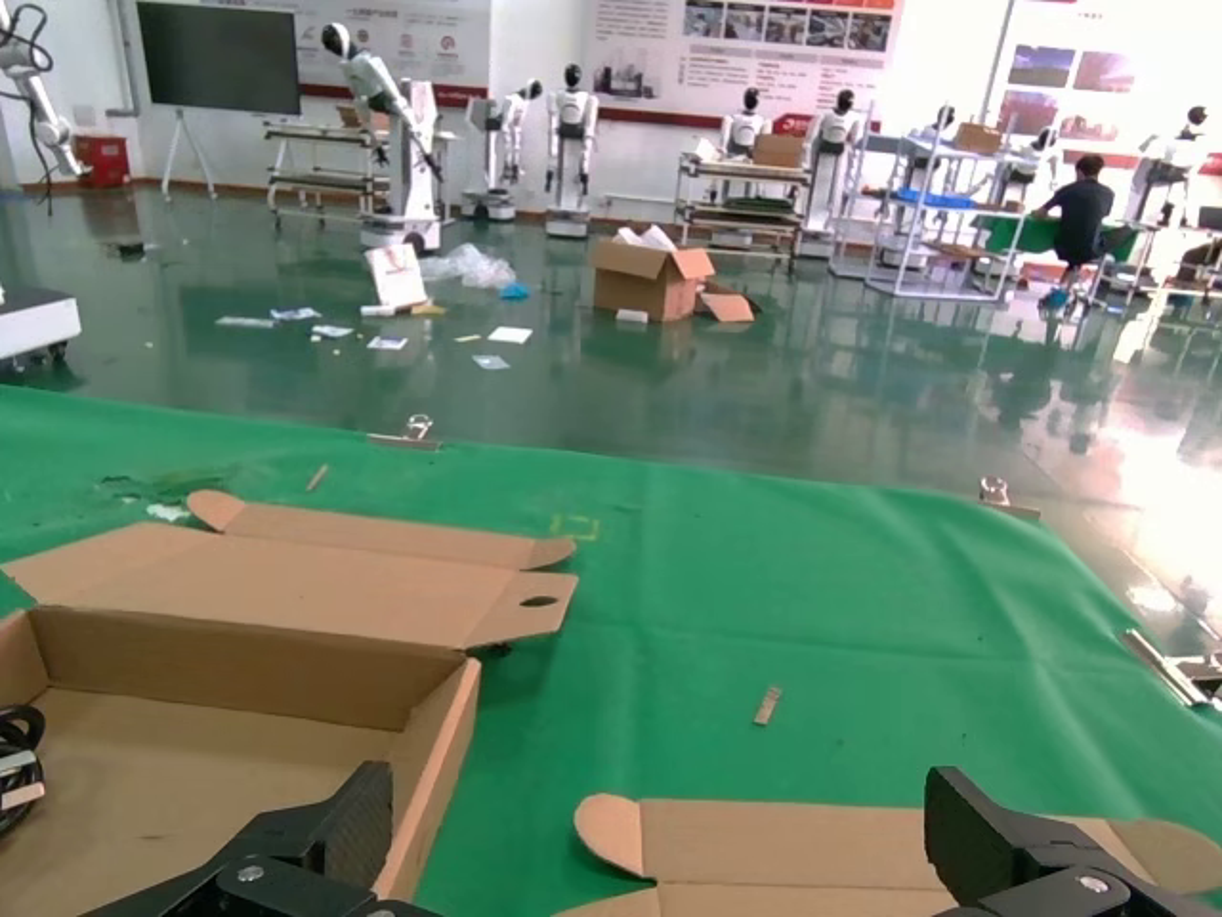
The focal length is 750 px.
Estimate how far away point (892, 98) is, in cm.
554.4
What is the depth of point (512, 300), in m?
4.40
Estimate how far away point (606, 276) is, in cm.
418.8
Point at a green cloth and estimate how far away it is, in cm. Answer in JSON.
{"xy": [927, 629], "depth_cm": 52.6}
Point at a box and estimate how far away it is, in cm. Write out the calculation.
Pixel: (642, 277)
Endpoints: (596, 276), (695, 286)
Apparent size = sqrt((695 - 596)**2 + (286 - 276)**2) = 100 px
Actual size ~ 55.5 cm
Distance = focal length * actual size / apparent size = 750 * 55.5 / 100 = 416.2 cm
